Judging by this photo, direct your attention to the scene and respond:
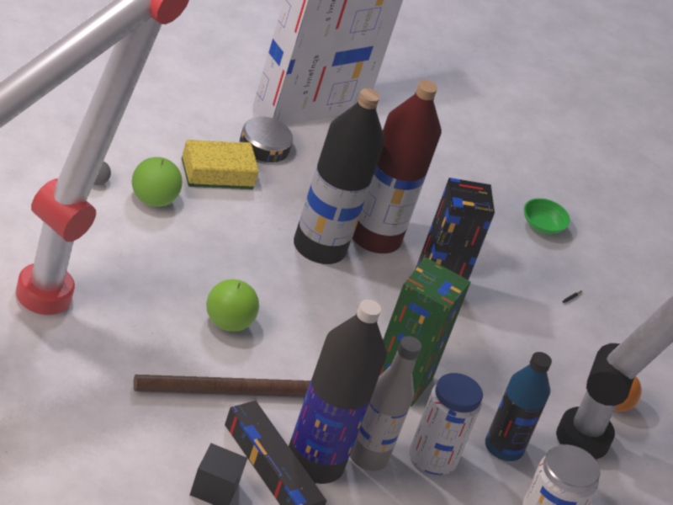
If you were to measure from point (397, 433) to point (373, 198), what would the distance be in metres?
0.48

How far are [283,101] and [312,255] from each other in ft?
1.06

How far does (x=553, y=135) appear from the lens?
13.862 ft

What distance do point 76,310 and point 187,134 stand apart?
48.6cm

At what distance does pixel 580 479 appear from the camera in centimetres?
345.7

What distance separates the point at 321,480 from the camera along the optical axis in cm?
346.5

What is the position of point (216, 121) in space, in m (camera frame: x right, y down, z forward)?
(-0.198, -0.216, 4.021)

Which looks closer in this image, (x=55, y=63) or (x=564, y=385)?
(x=55, y=63)

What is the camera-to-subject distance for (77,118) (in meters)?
3.94

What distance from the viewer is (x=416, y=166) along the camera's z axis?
3760 millimetres

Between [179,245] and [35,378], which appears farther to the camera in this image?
[179,245]

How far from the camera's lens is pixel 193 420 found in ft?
11.48

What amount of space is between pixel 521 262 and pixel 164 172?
608 millimetres

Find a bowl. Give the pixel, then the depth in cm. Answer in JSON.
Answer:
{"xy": [546, 215], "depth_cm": 404.7}

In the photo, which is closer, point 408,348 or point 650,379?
point 408,348

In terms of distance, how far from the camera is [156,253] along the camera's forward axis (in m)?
3.74

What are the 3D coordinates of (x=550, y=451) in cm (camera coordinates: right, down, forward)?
(30.7, 28.5, 348.4)

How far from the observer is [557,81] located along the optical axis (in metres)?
4.35
